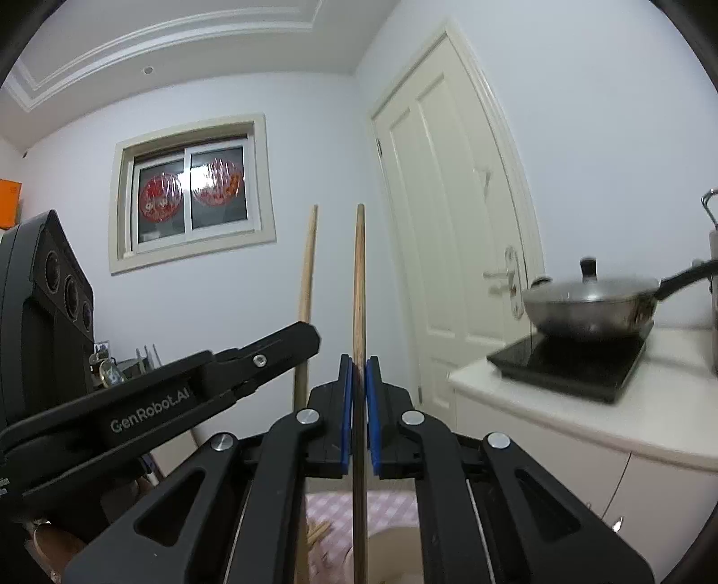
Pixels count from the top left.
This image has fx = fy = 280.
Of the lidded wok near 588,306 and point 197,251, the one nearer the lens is the lidded wok near 588,306.
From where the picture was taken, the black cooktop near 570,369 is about 0.33 m away.
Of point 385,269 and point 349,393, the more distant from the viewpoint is point 385,269.
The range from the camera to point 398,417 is 0.08 m.
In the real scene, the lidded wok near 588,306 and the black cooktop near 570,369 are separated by 0.10 m, point to point.
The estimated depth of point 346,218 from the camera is 1.55 m.
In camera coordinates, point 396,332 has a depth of 1.63 m.
